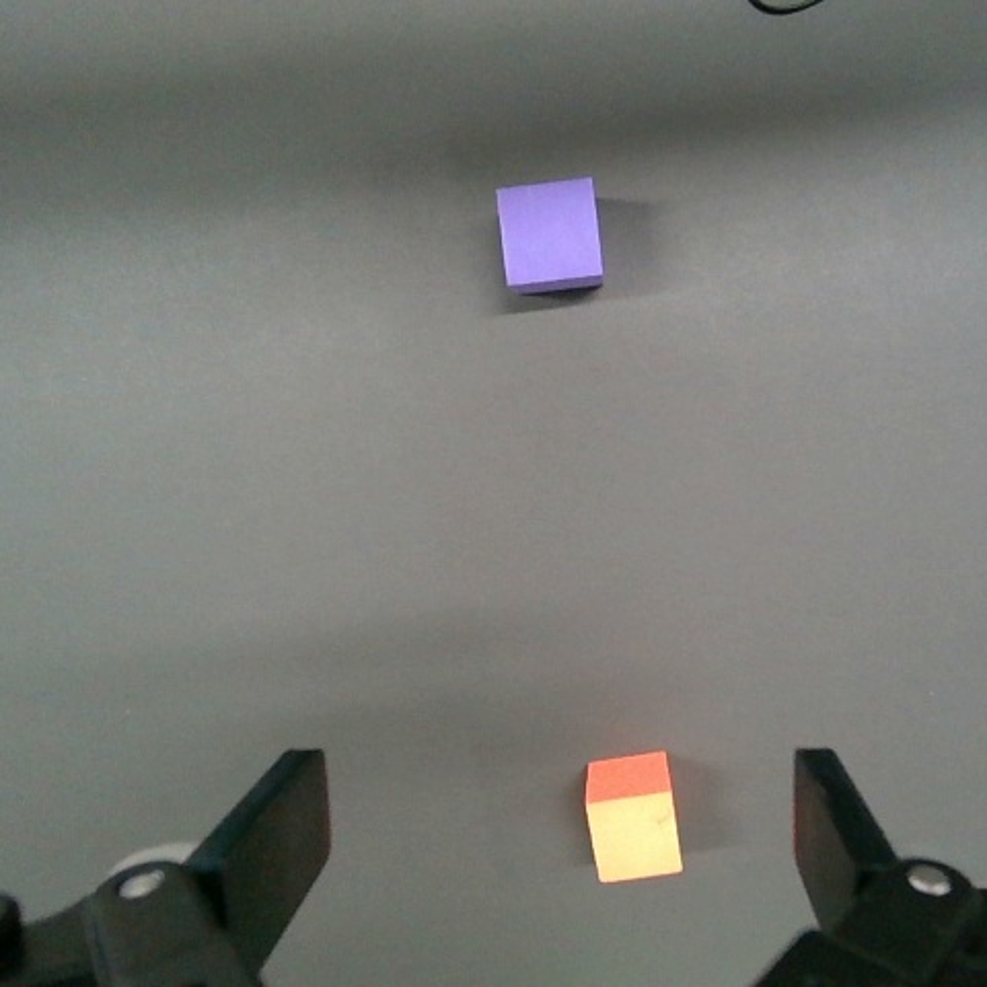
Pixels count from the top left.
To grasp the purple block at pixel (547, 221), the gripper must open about 60 millimetres.
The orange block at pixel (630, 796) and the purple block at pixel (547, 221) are 392 millimetres apart.
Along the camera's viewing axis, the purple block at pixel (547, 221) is 503 millimetres out.
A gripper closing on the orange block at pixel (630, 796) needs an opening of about 61 millimetres.
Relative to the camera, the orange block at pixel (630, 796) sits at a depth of 556 millimetres.
